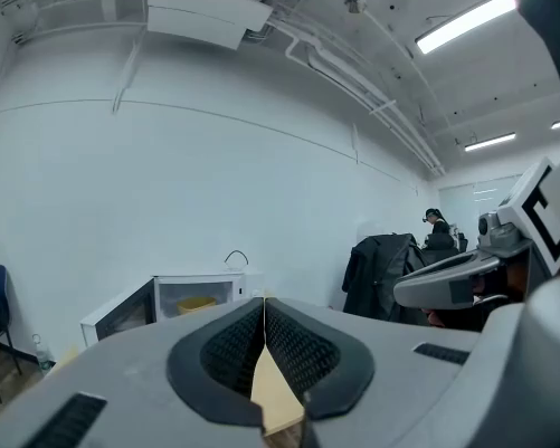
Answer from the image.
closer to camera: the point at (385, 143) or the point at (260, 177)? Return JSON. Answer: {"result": "point at (260, 177)"}
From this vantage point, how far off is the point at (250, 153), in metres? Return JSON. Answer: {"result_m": 1.26}
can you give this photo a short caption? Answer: a robot gripper's view of a white-walled room with an open microwave and a person in the background.
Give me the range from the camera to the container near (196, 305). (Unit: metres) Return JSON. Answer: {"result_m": 0.65}
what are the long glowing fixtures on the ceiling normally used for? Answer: lighting up the room
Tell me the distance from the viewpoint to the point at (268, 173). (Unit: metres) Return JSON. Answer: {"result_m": 1.34}
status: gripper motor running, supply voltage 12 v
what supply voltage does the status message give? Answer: 12 v
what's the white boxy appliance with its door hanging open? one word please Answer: microwave
